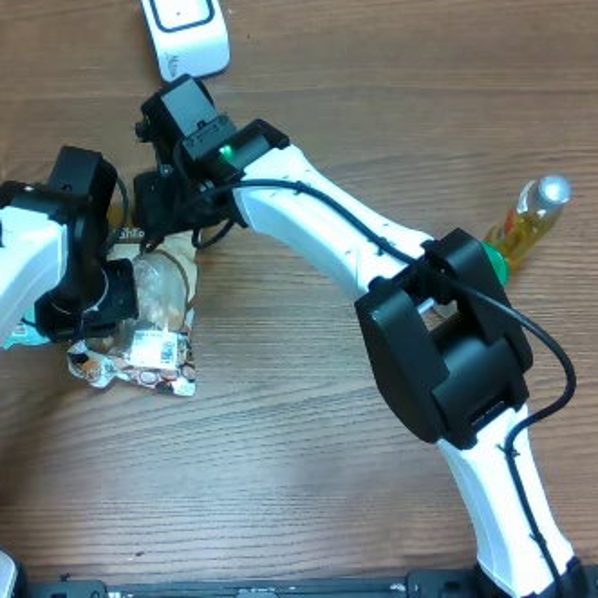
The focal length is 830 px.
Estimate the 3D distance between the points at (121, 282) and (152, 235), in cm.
5.9
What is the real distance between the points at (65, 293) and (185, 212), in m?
0.15
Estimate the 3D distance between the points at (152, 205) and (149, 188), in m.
0.02
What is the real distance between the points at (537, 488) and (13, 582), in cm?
42.5
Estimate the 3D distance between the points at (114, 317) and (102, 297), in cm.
2.6
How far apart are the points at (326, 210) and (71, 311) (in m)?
0.29
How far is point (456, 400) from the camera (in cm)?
54.8
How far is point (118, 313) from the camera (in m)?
0.80
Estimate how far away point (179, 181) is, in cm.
80.5
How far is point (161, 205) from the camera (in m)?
0.84
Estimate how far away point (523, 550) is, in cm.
64.0
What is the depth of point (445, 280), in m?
0.57
